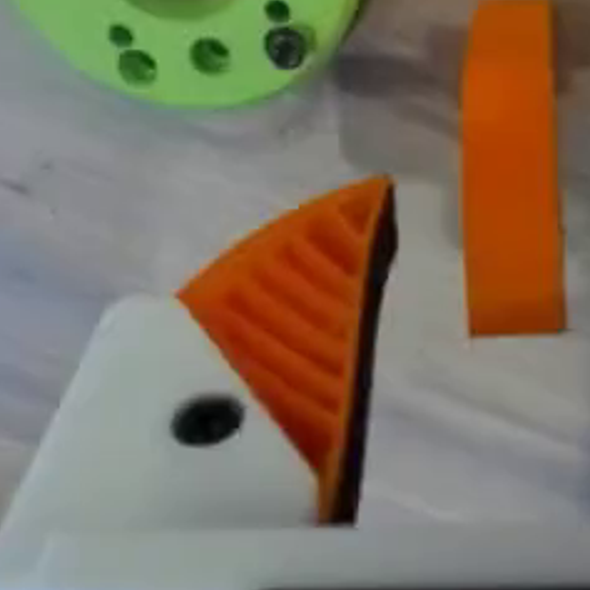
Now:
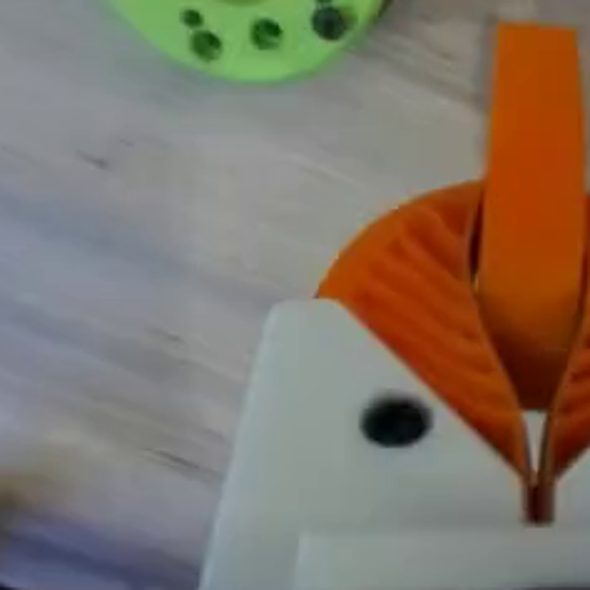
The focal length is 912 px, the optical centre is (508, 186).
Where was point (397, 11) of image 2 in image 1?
[368, 34]
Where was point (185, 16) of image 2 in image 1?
[112, 32]
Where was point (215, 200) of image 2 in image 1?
[156, 236]
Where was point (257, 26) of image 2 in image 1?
[199, 46]
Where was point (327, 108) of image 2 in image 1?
[286, 137]
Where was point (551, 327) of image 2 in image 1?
moved
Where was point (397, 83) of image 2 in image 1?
[367, 111]
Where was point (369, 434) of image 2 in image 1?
on the gripper
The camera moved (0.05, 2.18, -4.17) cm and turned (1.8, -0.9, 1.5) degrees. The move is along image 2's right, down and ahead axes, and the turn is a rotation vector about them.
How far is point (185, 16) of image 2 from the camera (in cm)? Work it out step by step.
Same point in image 1: (112, 32)
Lens distortion: small
Corrected for the turn = (112, 32) rotated by (-1.8, 0.9, -1.5) degrees = (127, 72)
Parallax in x = 127 - 185 = -58 px
Pixels from centre = 127 - 508 = -381 px
Depth = (focal length * move right - pixels from centre * move ahead) / parallax = (912 * 0.05 - (-381) * (-4.17)) / (-58) = (45.6 - 1588.77) / (-58) = -1543.17 / (-58) = 26.6 cm
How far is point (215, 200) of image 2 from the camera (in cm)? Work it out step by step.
Same point in image 1: (156, 236)
Lens distortion: small
Corrected for the turn = (156, 236) rotated by (-1.8, 0.9, -1.5) degrees = (173, 273)
Parallax in y = 273 - 200 = 73 px
Pixels from centre = 273 - 186 = 87 px
Depth = (focal length * move down - pixels from centre * move ahead) / parallax = (912 * 2.18 - 87 * (-4.17)) / 73 = (1988.16 - (-362.79)) / 73 = 2350.95 / 73 = 32.2 cm
